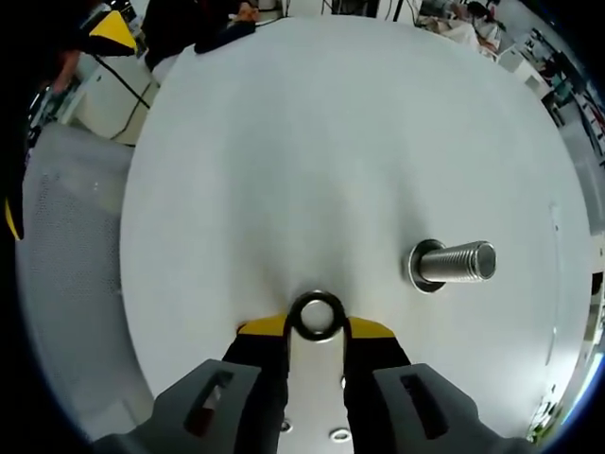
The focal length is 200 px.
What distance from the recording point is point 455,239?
0.126 metres

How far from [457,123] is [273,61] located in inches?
8.64

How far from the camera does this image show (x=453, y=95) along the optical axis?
160mm

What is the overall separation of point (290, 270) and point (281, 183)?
60 mm

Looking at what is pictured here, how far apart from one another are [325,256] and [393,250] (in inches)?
1.83

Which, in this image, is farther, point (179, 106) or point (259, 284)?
point (179, 106)

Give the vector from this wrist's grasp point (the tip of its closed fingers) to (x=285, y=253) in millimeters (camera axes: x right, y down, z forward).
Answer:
(-19, -48, 3)

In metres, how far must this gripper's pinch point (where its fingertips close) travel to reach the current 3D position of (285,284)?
0.034

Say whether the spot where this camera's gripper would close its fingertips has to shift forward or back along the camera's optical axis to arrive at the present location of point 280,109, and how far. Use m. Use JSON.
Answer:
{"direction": "forward", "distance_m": 0.027}

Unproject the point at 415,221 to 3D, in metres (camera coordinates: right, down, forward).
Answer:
(0.076, -0.007, 0.130)

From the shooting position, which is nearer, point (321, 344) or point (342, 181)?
point (321, 344)

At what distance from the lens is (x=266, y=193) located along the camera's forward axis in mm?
137

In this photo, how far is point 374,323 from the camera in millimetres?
91

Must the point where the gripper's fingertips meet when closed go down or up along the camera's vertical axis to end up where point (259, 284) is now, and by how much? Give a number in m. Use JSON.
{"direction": "up", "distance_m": 0.027}

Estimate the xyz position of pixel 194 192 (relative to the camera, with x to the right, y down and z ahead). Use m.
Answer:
(-0.092, -0.031, 0.139)

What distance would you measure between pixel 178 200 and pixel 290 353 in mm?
145

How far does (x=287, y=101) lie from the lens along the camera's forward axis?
154mm

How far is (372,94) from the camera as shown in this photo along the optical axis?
15.5 cm

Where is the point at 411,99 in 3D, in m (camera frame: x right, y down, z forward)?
(0.105, -0.135, 0.154)

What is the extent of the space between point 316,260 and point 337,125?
0.356 feet

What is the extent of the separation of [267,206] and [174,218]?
0.266ft

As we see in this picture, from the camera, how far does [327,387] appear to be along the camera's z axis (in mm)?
109

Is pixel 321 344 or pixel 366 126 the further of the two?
pixel 366 126

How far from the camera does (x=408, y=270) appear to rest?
0.113 metres

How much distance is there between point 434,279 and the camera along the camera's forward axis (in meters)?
0.097
